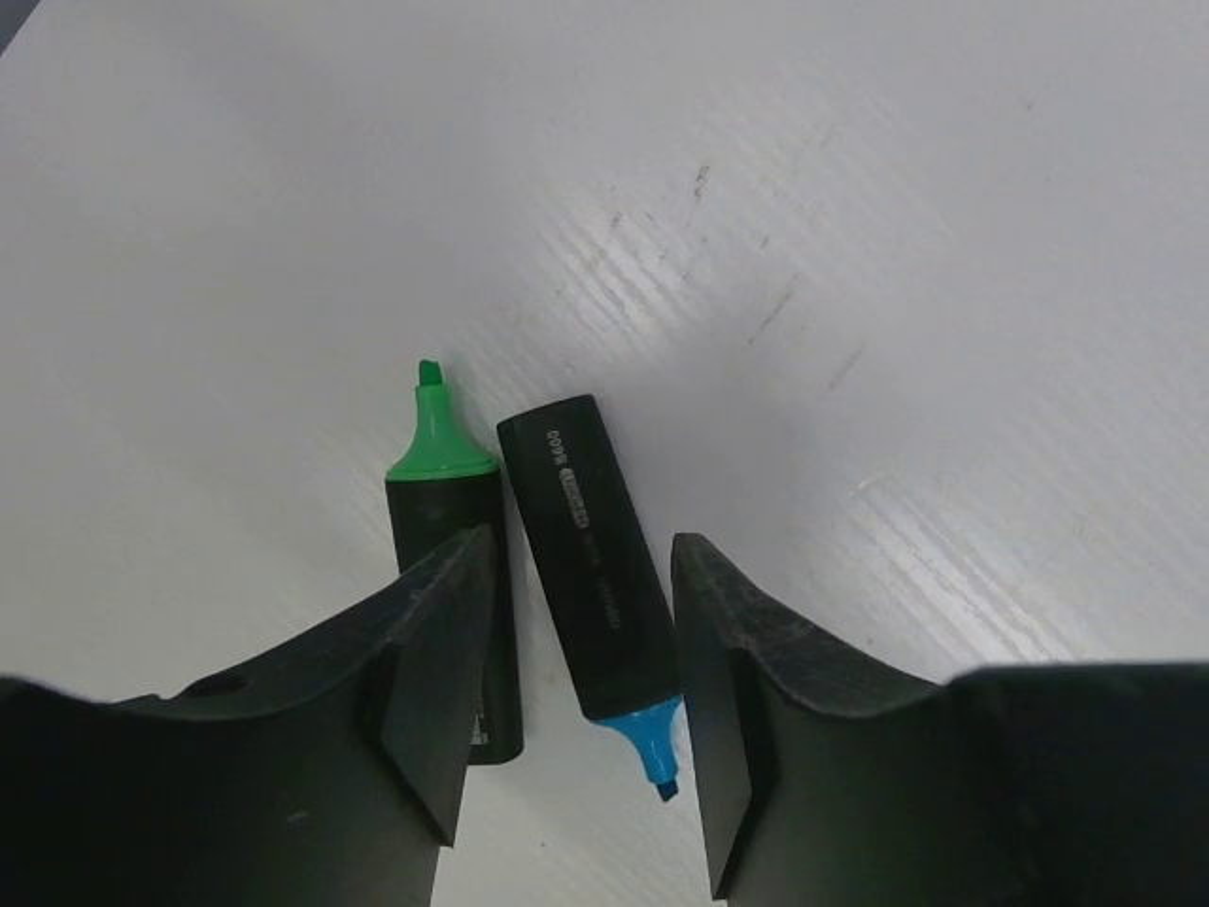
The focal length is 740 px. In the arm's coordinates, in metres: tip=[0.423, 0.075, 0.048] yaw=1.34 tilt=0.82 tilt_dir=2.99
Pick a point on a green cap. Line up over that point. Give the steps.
Green cap: pixel (442, 452)
Where the gripper would land: (591, 530)
Error right in the picture ~ -0.034 m
Error up in the picture ~ 0.018 m
Picture right, in the arm's axes = (cos(yaw), sin(yaw)) = (cos(1.34), sin(1.34)) = (0.229, 0.973)
Picture up, in the arm's axes = (-sin(yaw), cos(yaw)) = (-0.973, 0.229)
Move = error right * picture right + error up * picture up = -0.034 * (0.229, 0.973) + 0.018 * (-0.973, 0.229) = (-0.025, -0.029) m
New position = tip + move = (0.423, 0.075) + (-0.025, -0.029) = (0.398, 0.046) m
Length of the move = sqrt((-0.025)**2 + (-0.029)**2) = 0.038 m
Already lined up (within 0.02 m)? 0.038 >= 0.02, so no
